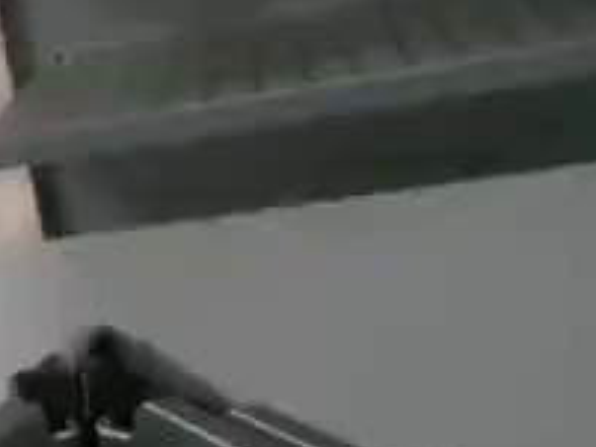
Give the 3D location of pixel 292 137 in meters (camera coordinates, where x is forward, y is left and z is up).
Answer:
(1.508, 0.015, 0.129)

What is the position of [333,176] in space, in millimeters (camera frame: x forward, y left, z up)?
(1531, -45, 72)

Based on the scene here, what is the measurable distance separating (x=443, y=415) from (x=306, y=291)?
5.11 inches

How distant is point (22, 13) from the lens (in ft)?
4.832

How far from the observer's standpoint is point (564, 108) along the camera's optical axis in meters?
1.492

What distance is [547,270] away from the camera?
497 millimetres

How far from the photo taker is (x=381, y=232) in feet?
1.852

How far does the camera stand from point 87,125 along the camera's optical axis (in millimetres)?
1151

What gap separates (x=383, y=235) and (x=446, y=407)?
17.4 centimetres

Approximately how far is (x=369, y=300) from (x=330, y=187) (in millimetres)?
1054

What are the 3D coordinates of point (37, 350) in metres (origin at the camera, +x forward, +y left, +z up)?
(0.481, 0.130, -0.064)

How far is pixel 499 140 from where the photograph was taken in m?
1.510

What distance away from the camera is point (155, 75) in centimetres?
130.0

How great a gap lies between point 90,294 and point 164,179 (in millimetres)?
1011

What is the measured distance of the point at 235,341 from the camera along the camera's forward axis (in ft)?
1.524

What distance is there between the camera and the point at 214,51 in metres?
1.364
